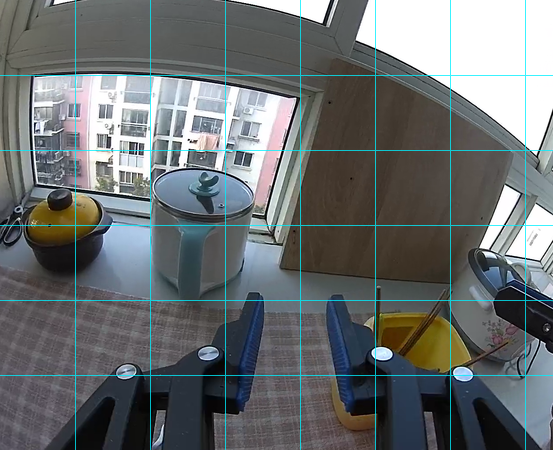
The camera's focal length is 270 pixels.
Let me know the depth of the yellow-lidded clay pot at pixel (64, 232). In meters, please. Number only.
0.335
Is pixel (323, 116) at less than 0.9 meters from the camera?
Yes.
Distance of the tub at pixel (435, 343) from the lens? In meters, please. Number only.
0.300
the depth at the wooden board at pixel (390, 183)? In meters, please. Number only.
0.497
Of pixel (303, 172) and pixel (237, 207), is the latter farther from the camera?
No.
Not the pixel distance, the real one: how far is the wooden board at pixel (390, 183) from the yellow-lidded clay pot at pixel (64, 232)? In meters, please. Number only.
0.586
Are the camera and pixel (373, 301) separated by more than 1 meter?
No.
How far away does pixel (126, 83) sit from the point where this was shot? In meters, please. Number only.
0.442
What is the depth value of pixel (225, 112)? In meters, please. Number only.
0.513
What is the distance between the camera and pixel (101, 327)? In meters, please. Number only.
0.315
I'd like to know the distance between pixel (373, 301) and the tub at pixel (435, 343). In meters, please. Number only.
0.219
